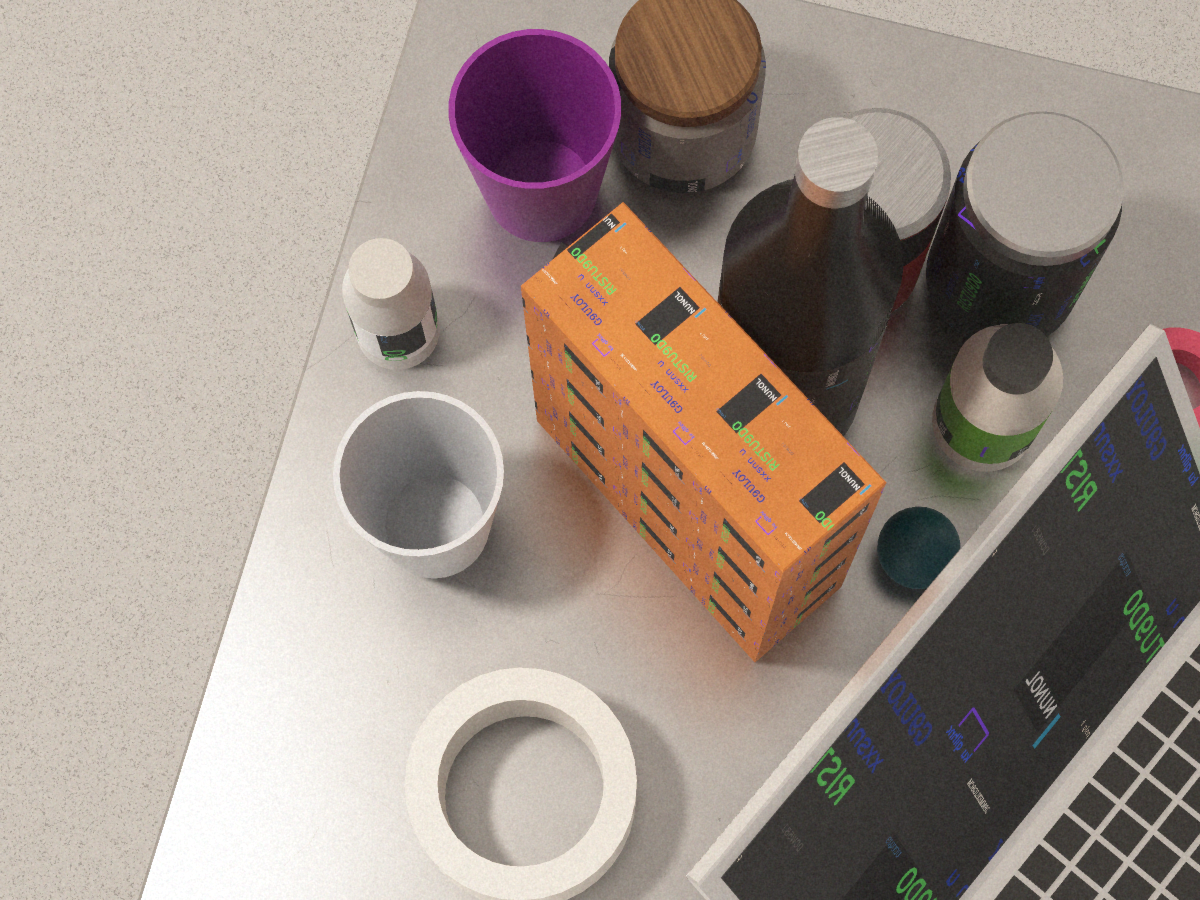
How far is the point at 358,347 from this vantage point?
1170 millimetres

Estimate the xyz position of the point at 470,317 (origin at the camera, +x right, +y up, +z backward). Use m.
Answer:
(-0.065, 0.067, -1.174)

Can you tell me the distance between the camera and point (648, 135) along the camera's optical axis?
112.7 cm

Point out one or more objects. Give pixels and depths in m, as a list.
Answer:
- jar [1025,224]: 1.047 m
- bottle [390,305]: 1.093 m

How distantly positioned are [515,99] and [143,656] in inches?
35.85

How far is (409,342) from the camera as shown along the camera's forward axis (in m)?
1.132

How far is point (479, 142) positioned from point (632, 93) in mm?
90

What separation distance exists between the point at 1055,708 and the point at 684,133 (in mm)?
322

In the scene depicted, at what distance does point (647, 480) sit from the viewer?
103.1 centimetres

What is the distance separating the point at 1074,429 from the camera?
3.203ft

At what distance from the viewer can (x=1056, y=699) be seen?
1.057m

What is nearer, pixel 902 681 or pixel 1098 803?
pixel 902 681

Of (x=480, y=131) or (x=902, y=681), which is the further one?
(x=480, y=131)

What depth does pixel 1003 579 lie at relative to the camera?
0.983 meters

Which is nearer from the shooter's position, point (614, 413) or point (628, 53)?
point (614, 413)

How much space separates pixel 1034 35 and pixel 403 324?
3.677 ft

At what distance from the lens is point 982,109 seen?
1.203 m

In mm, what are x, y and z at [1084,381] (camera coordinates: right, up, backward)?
(242, 34, -1163)
